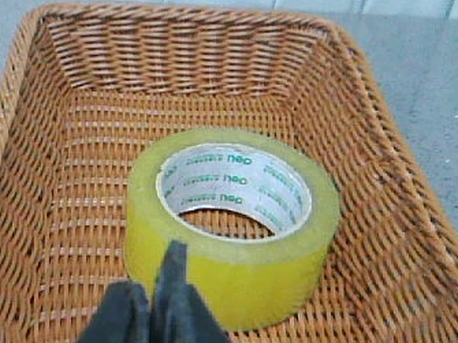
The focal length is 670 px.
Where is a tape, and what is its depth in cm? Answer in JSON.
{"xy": [253, 283], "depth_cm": 31.2}
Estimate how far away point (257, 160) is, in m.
0.377
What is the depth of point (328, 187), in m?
0.354
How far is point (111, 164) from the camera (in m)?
0.445
